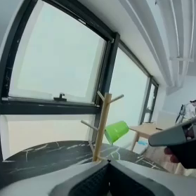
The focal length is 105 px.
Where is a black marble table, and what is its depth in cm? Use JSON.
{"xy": [35, 158], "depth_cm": 39.6}
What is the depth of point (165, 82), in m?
2.887
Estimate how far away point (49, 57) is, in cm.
68.6
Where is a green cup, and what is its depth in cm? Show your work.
Position in the image: (116, 130)
Edge pixels: (105, 136), (127, 125)
Size in the image = sqrt((127 - 105)^2 + (136 - 125)^2) = 25 px
True size: about 8.5 cm
Distance from the camera = focal length * true size / size in the image = 105 * 8.5 / 25 = 35.7 cm
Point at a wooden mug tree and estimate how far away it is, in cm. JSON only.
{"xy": [101, 128], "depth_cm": 32.9}
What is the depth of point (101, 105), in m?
1.147
